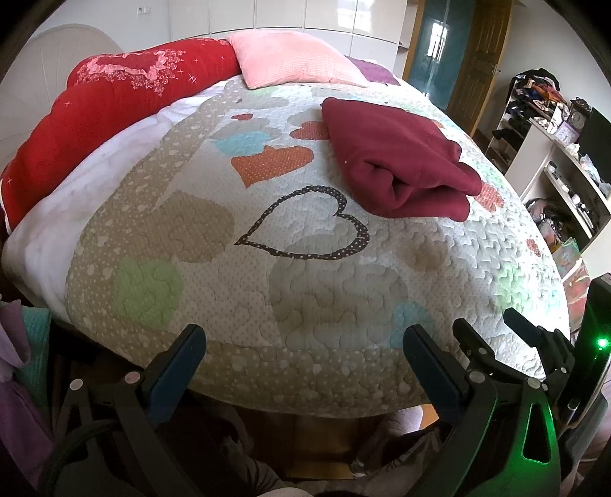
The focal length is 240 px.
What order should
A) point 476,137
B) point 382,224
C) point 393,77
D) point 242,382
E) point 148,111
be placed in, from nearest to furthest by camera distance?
1. point 242,382
2. point 382,224
3. point 148,111
4. point 393,77
5. point 476,137

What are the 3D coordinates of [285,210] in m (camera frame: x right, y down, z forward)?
(-0.019, -0.049, 0.242)

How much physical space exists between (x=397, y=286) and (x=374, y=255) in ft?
0.12

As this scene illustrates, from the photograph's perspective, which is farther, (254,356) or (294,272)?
(294,272)

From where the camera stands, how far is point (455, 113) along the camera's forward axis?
207.7 centimetres

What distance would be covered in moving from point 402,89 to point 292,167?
758 millimetres

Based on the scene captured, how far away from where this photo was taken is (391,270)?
0.21 metres

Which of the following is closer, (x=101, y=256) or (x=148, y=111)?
(x=101, y=256)

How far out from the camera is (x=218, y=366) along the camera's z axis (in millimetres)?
168

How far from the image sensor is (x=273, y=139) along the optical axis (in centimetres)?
33.5

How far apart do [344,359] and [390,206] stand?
0.516 feet

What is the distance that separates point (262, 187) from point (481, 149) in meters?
2.60

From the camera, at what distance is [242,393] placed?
0.570ft

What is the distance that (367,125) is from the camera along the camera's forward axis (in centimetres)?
24.5

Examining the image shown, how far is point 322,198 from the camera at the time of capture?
0.844 ft

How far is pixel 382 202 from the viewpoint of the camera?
0.23m

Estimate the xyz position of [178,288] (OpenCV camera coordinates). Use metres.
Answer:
(-0.110, 0.026, 0.185)

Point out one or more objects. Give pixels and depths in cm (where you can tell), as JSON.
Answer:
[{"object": "pink pillow", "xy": [294, 61], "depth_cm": 50.0}, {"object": "folded dark red garment", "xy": [397, 161], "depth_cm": 20.1}, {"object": "heart-patterned quilt", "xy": [313, 275], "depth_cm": 20.2}, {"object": "red blanket", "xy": [96, 111]}, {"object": "wooden door", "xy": [481, 57]}]
